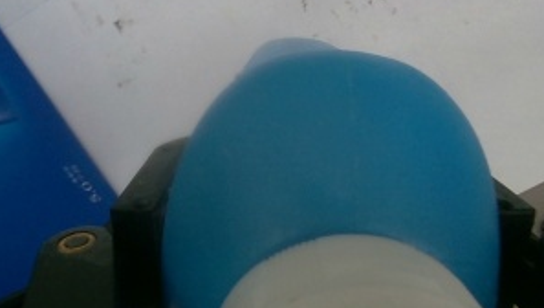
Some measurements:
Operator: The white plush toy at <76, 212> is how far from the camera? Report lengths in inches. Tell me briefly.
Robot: I can't answer that: there isn't a white plush toy in the photo.
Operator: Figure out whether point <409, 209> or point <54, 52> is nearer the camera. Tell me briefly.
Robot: In the comparison between point <54, 52> and point <409, 209>, the closer to the camera is point <409, 209>.
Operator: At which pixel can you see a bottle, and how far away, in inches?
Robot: <325, 195>, 2.7 inches
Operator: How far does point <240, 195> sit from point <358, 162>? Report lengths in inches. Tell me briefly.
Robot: From point <358, 162> to point <240, 195> it is 0.8 inches.
